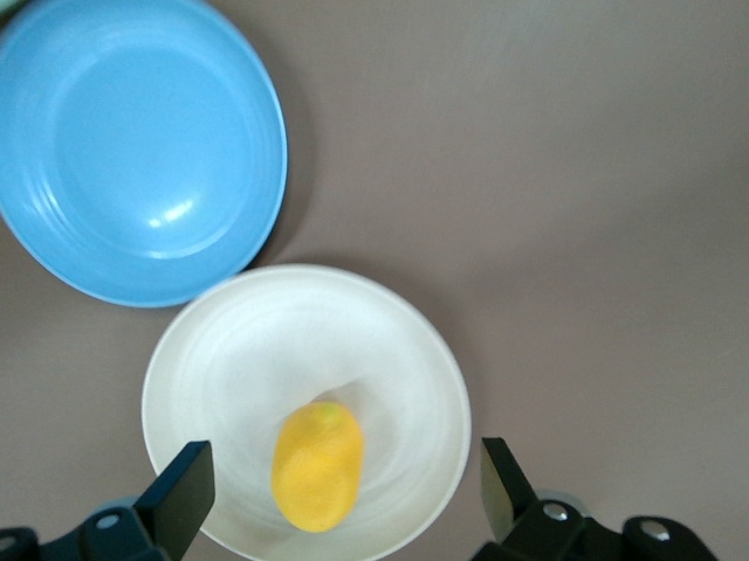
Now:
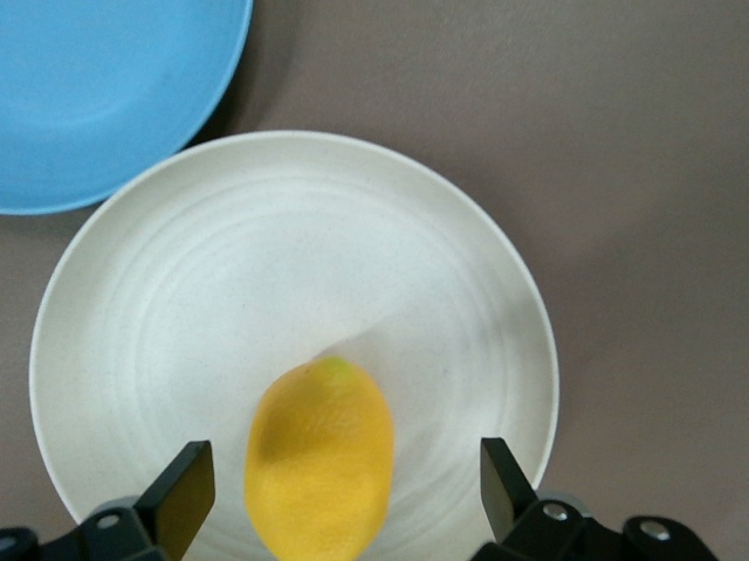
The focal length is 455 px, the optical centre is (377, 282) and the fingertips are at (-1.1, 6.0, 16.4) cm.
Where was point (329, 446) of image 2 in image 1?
[321, 459]
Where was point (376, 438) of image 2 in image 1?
[350, 455]
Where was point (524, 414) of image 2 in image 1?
[452, 440]
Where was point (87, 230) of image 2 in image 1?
[178, 323]
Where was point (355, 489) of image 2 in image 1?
[335, 484]
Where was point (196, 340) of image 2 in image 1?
[241, 381]
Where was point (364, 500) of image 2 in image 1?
[341, 491]
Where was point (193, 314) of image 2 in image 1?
[240, 365]
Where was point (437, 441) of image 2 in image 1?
[396, 453]
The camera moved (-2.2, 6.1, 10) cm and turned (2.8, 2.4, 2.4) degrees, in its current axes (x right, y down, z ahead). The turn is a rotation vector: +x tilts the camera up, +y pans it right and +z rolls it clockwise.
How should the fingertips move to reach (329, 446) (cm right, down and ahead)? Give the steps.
Match in image 1: (321, 459)
Lens distortion: small
With the camera's turn undone = (321, 459) rotated by (-2.8, -2.4, -2.4) degrees = (308, 489)
Disparity in y = 489 - 446 = 43 px
Pixels from centre = 489 - 282 = 207 px
Depth = (focal length · move down - pixels from centre · move ahead) / disparity = (455 · 6.1 - 207 · 10) / 43 = (2775.5 - 2070) / 43 = 705.5 / 43 = 16.4 cm
Right of the camera = (x - centre x) · depth / focal length = (329 - 377) · 16.4 / 455 = -1.7 cm
Down from the camera = (y - centre y) · depth / focal length = (446 - 282) · 16.4 / 455 = 5.9 cm
Offset = (right, down, depth) - fingertips = (-1.7, 5.9, 16.4) - (-1.1, 6.0, 16.4) = (-0.6, -0.1, 0.0) cm
Would closing now pinch that exact spot? yes
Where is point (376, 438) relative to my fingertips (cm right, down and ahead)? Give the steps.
Match in image 1: (350, 455)
Lens distortion: small
With the camera's turn undone = (350, 455) rotated by (-2.8, -2.4, -2.4) degrees = (338, 483)
Disparity in y = 483 - 438 = 45 px
Pixels from centre = 483 - 282 = 201 px
Depth = (focal length · move down - pixels from centre · move ahead) / disparity = (455 · 6.1 - 201 · 10) / 45 = (2775.5 - 2010) / 45 = 765.5 / 45 = 17.0 cm
Right of the camera = (x - centre x) · depth / focal length = (376 - 377) · 17.0 / 455 = 0.0 cm
Down from the camera = (y - centre y) · depth / focal length = (438 - 282) · 17.0 / 455 = 5.8 cm
Offset = (right, down, depth) - fingertips = (0.0, 5.8, 17.0) - (-1.1, 6.0, 16.4) = (1.1, -0.2, 0.6) cm
Would closing now pinch that exact spot? maybe
